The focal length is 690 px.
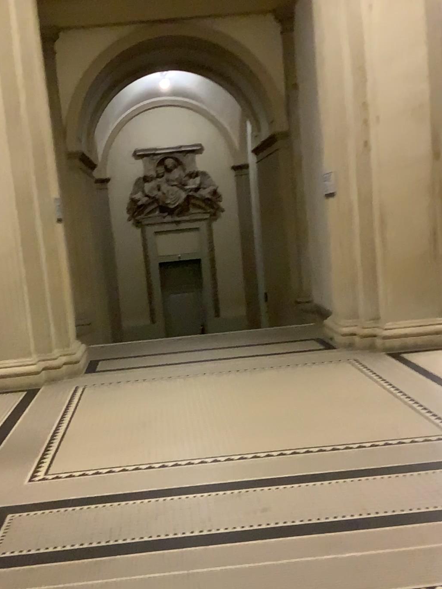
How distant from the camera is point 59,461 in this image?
14.3 ft

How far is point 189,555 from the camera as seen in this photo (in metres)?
3.01

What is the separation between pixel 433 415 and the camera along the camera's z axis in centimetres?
460

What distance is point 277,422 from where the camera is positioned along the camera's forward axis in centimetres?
482

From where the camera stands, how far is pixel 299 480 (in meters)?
3.77

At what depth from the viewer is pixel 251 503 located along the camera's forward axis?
352cm

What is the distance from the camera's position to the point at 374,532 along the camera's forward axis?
10.1ft

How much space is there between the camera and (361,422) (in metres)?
4.62

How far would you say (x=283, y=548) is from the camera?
9.85ft
